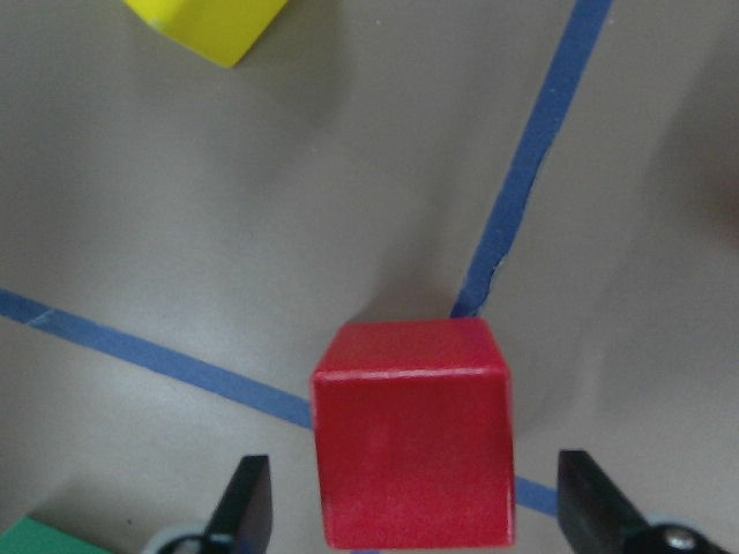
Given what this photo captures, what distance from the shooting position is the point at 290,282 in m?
0.179

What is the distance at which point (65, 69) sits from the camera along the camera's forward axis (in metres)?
0.173

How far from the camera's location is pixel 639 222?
0.165m

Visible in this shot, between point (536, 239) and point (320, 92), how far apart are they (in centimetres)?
8.1

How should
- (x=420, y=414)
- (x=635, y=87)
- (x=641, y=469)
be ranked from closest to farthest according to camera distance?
(x=420, y=414)
(x=635, y=87)
(x=641, y=469)

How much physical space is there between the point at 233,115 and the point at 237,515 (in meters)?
0.117

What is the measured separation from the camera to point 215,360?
186 millimetres

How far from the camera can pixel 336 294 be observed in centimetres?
17.8

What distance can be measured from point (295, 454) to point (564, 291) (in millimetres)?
107

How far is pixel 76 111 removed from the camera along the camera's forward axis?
0.576 feet

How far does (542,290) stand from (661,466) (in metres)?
0.073

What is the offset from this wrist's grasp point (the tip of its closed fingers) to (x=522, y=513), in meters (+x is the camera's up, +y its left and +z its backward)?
(-0.024, -0.040, -0.025)

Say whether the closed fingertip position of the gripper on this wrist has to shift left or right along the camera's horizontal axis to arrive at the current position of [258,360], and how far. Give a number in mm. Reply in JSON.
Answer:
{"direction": "left", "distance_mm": 51}

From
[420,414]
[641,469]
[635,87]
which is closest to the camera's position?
[420,414]

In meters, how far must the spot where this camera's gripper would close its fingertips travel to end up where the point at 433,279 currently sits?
0.059

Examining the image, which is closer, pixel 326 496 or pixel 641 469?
pixel 326 496

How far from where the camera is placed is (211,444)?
0.630 ft

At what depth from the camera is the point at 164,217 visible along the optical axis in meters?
0.179

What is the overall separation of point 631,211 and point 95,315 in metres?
0.181

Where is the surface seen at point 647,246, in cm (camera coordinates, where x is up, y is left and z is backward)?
(0.9, -8.5, -16.6)

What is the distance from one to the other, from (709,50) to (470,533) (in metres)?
0.151

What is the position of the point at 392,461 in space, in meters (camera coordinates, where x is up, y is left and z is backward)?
(-0.045, -0.005, -0.132)

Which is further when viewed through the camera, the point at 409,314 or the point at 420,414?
the point at 409,314

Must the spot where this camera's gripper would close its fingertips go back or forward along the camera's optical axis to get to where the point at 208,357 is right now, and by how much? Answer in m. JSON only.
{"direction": "forward", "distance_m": 0.026}

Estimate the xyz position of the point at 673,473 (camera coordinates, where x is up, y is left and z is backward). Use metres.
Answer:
(-0.066, -0.100, -0.178)

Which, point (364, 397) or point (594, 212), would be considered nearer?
point (364, 397)

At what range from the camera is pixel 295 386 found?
0.607 ft
